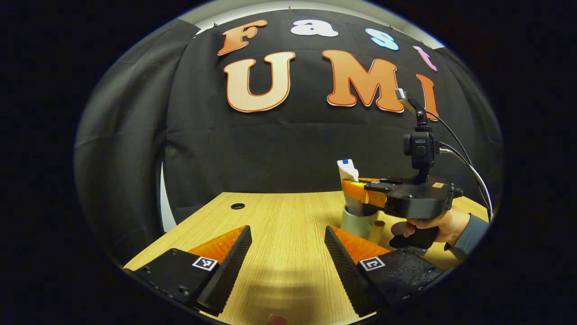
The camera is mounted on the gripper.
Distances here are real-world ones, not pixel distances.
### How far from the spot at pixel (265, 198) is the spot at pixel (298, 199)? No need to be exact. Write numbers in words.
fifteen centimetres

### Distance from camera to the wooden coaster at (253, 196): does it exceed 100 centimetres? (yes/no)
no wooden coaster in view

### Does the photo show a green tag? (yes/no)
no

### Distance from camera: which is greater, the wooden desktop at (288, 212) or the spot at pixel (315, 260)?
the wooden desktop at (288, 212)

